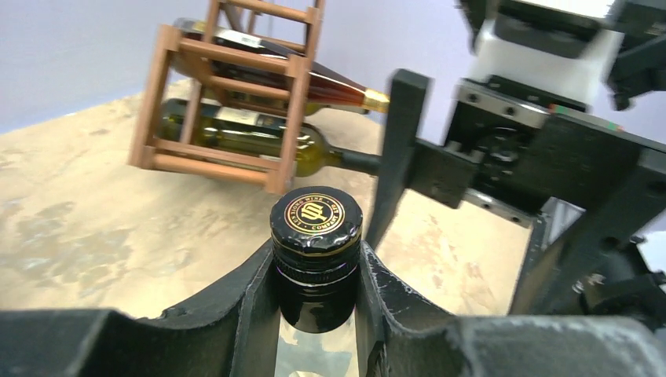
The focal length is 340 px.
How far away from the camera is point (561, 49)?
150mm

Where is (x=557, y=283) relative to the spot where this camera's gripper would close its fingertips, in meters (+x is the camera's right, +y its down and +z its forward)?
(0.120, 0.023, 0.024)

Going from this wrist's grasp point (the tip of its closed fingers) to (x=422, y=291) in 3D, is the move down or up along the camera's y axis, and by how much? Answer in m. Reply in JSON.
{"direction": "down", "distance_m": 0.107}

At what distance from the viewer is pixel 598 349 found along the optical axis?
1.30 inches

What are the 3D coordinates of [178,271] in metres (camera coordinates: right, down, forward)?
(-0.182, 0.093, 0.387)

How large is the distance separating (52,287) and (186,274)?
0.420ft

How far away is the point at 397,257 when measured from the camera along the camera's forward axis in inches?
18.40

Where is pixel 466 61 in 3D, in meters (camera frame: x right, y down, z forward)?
(0.232, -0.231, 0.607)

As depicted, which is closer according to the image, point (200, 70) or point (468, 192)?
point (468, 192)

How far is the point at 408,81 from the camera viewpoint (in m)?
0.178

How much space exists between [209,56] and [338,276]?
0.897ft

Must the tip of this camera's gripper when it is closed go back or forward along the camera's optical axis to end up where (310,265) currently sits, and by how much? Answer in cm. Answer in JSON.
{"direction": "back", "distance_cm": 4.4}

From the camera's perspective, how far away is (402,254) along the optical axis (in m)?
0.474

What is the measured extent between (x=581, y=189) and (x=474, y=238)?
0.375 m

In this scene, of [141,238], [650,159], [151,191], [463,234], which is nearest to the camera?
[650,159]

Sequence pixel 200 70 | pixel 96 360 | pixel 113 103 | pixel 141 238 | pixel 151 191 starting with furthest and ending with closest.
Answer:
pixel 113 103 → pixel 151 191 → pixel 141 238 → pixel 200 70 → pixel 96 360

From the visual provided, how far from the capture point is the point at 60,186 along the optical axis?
43.5 centimetres

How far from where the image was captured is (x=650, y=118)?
0.500 meters

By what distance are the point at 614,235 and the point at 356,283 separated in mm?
136

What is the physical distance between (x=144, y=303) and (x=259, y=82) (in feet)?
0.965

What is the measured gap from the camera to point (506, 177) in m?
0.205

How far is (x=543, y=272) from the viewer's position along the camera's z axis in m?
0.180

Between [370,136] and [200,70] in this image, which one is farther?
[370,136]

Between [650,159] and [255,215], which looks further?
[255,215]

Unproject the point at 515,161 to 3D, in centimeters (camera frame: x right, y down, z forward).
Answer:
(10.1, -1.6, 19.2)

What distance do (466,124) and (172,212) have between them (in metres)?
0.387

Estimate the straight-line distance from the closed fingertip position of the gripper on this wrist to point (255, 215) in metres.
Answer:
0.337
